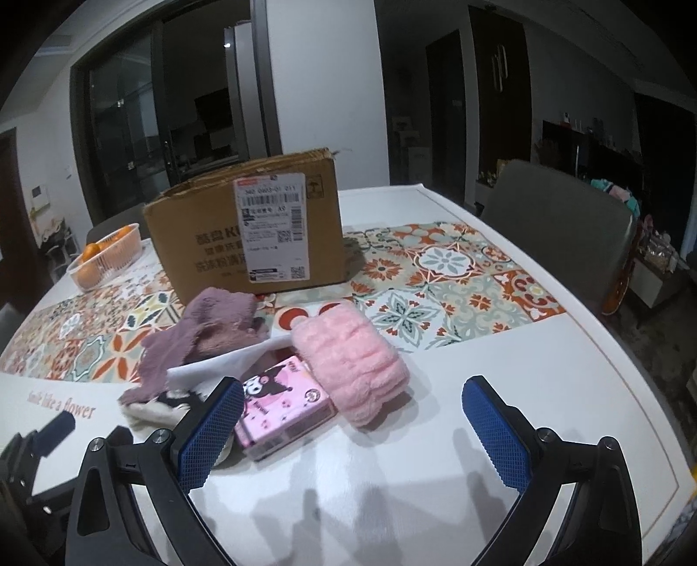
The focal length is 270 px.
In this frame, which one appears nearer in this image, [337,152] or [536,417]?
[536,417]

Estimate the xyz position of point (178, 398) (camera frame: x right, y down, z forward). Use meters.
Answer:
(-0.117, 0.066, 0.145)

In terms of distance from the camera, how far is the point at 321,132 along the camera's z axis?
1.241 meters

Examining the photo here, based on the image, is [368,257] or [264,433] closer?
[264,433]

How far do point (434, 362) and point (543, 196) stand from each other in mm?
398

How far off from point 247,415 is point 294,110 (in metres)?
1.488

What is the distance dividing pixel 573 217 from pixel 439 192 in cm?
328.4

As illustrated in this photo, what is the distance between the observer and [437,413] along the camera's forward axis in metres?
0.180

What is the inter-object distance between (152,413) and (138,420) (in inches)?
2.03

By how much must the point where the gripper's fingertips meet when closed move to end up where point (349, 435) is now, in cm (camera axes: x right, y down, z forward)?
(-0.3, 5.9, 4.4)

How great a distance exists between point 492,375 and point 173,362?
0.834 ft

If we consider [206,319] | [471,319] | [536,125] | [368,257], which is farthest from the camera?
[536,125]

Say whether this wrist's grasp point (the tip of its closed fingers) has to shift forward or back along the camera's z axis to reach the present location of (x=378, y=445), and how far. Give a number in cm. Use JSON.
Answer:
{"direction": "forward", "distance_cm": 3.6}

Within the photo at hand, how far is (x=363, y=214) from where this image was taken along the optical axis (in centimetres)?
52.7

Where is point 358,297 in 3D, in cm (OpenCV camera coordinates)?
(0.7, -0.3, 30.3)

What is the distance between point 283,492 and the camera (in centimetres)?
13.9

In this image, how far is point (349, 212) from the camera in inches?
21.45

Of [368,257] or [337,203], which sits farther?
[368,257]

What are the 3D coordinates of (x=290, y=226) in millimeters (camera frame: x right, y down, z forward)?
(-66, -78, 272)

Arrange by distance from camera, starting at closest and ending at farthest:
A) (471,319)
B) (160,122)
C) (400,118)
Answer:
1. (471,319)
2. (160,122)
3. (400,118)

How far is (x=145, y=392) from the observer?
0.473ft

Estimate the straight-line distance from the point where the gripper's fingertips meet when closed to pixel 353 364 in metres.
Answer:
0.031

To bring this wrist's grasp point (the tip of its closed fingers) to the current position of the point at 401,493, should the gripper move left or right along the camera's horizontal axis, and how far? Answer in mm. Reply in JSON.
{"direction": "right", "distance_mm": 30}

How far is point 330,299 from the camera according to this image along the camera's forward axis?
30.4cm

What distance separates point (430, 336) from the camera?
24.3 centimetres

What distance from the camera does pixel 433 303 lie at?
0.924 ft

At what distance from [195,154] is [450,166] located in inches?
135.18
